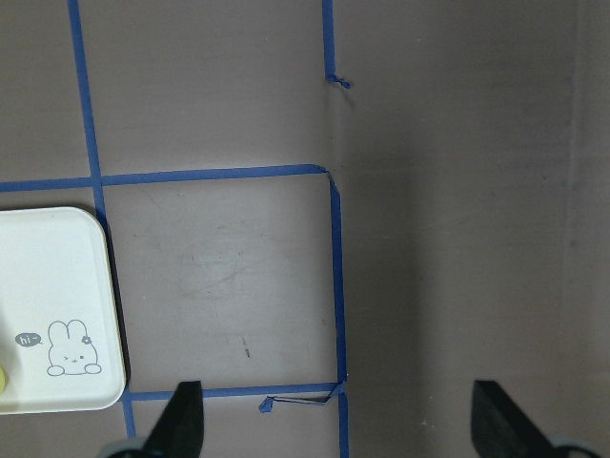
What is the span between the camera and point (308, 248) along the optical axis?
460mm

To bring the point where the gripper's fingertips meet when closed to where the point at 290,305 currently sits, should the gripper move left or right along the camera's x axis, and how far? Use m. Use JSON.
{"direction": "left", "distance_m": 0.031}

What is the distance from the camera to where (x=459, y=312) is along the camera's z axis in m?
0.47

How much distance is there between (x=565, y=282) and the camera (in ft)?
1.53

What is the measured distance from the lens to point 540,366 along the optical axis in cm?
48.4

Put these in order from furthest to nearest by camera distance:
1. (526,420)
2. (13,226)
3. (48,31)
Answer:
(13,226) → (48,31) → (526,420)

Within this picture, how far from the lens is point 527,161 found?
1.455 ft

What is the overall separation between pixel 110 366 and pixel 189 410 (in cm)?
40.9

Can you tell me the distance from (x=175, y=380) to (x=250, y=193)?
0.733 feet

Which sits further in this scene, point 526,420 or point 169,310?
point 169,310

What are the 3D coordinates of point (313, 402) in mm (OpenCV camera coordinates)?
(6, 190, 491)

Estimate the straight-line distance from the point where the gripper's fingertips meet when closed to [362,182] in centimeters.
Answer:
30.9

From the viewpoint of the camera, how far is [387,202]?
45.1 centimetres

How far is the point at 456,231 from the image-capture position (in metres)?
0.46

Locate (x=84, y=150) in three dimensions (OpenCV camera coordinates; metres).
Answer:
(-0.222, -0.080, 0.440)

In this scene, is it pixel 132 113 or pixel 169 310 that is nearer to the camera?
pixel 132 113

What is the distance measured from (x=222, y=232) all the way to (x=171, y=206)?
0.190 ft

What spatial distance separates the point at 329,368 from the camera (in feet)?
1.59

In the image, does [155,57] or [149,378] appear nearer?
[155,57]

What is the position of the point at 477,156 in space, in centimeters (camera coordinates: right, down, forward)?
(17.1, -7.5, 44.2)

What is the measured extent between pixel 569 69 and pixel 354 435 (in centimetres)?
44.3

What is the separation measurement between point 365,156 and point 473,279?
17.2 cm

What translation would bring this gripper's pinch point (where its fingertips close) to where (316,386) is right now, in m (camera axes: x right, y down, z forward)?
(-0.002, 0.114, 0.327)

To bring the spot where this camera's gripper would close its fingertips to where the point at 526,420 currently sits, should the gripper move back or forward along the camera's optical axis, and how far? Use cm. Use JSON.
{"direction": "back", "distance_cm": 4.1}

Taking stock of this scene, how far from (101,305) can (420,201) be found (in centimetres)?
35.1

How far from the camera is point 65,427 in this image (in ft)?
1.63

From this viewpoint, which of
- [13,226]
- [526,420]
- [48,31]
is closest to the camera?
[526,420]
